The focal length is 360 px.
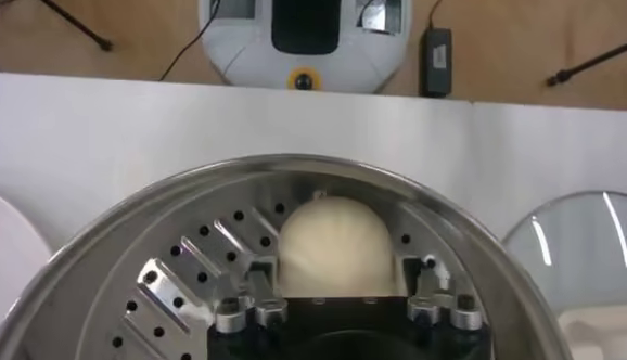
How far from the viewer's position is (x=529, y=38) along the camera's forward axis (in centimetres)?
120.0

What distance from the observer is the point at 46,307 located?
18.0 centimetres

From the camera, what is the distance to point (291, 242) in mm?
239

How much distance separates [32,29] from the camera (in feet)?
3.624

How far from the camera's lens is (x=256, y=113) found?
39.0 centimetres

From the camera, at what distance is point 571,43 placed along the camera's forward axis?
1207mm

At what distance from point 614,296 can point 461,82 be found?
0.922 m

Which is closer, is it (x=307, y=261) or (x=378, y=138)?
(x=307, y=261)

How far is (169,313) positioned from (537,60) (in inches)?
54.37

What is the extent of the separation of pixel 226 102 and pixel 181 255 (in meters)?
0.203

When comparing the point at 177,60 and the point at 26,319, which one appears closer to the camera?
the point at 26,319

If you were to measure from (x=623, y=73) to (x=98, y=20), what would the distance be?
1743mm

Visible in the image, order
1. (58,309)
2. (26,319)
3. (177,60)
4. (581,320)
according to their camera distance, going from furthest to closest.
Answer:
(177,60), (581,320), (58,309), (26,319)

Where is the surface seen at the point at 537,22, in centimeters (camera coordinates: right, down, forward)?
(76.9, -54.1, 120.4)

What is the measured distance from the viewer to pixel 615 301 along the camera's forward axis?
1.274 feet

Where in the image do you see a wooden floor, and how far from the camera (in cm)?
[132, 25], 111.3 cm

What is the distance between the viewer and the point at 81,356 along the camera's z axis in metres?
0.226

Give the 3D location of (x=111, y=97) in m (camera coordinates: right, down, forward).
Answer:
(-0.215, -0.088, 0.381)
